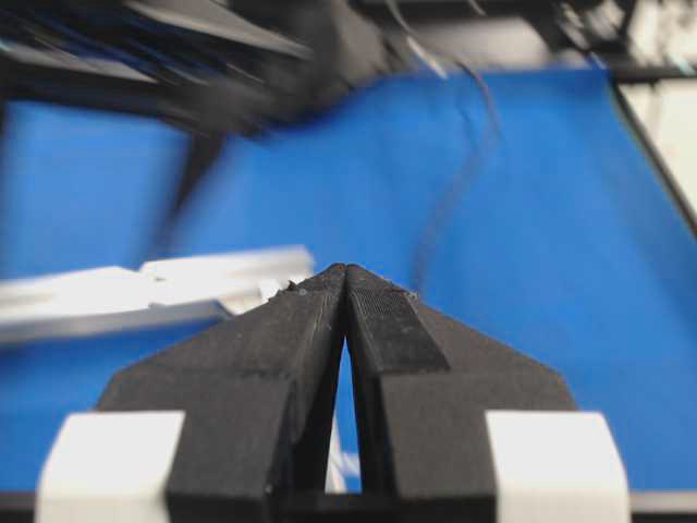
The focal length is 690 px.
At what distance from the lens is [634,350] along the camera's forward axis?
0.434 metres

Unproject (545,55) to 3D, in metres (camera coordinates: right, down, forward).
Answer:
(0.206, -0.200, 0.687)

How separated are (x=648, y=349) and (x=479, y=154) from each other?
21.2 cm

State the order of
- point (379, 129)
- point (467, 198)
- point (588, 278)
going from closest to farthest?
point (588, 278) → point (467, 198) → point (379, 129)

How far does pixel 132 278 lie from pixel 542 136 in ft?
1.168

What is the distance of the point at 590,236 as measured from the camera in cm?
50.4

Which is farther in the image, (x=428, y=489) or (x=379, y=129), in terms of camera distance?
(x=379, y=129)

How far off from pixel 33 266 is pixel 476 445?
18.71 inches

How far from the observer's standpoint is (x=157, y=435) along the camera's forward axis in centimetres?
6.6

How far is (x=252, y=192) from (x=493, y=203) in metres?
0.186

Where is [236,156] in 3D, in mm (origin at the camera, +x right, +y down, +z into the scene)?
(-82, -82, 567)

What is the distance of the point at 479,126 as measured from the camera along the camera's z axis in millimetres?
596

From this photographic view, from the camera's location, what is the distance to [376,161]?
0.563 metres

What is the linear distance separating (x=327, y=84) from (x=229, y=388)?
0.561 meters

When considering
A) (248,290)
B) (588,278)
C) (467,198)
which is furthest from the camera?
(467,198)

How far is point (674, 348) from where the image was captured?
0.435 meters

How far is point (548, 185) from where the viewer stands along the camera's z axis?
542 millimetres

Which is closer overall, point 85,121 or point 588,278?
point 588,278

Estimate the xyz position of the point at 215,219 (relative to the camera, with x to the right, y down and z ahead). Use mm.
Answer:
(-91, -28, 516)

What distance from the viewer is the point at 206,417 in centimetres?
6.9

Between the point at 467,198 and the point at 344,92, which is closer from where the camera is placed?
the point at 467,198

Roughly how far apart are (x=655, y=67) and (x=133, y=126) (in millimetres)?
478

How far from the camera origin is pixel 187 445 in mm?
65
